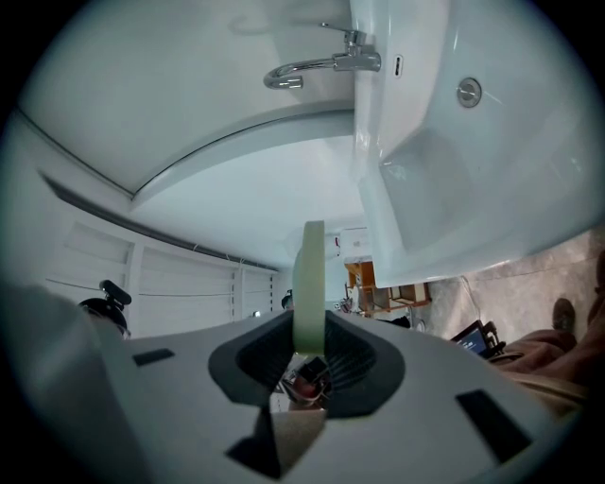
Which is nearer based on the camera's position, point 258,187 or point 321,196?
point 258,187

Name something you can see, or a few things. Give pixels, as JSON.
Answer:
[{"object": "sink", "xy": [444, 160]}, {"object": "soap dish", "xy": [308, 282]}]

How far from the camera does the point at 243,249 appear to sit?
2036 millimetres

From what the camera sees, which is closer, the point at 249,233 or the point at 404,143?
the point at 404,143

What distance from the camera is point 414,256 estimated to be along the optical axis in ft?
0.919

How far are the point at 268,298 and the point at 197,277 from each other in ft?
8.875

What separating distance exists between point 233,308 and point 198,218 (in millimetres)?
2334

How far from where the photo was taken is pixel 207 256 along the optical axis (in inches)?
75.25

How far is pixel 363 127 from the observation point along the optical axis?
37.7 centimetres

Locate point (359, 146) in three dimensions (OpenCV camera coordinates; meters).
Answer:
(0.195, -0.348, 0.453)

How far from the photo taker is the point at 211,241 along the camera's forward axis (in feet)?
5.285

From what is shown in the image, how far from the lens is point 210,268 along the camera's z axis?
2.174m

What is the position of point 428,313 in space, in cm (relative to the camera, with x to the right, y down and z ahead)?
(120.1, 71.2, 106.3)

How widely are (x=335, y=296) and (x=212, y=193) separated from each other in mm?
3710

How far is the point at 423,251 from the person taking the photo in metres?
0.255

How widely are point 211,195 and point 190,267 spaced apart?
170.7cm

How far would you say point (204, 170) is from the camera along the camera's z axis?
0.543 m

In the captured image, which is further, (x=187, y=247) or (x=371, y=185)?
(x=187, y=247)
